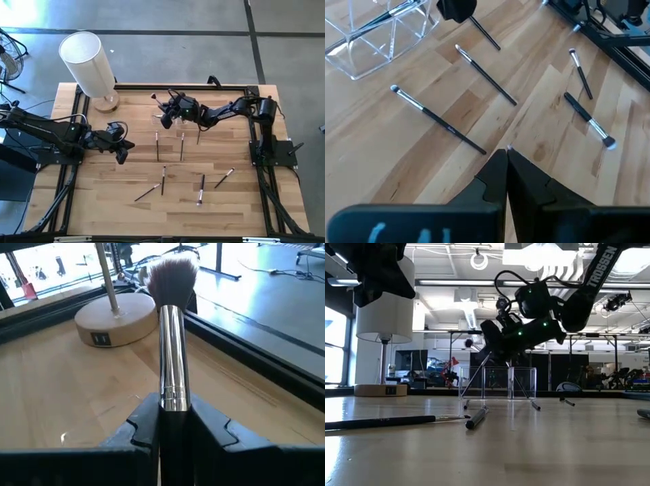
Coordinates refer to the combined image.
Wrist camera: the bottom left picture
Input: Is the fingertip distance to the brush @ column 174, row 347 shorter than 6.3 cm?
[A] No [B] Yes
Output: B
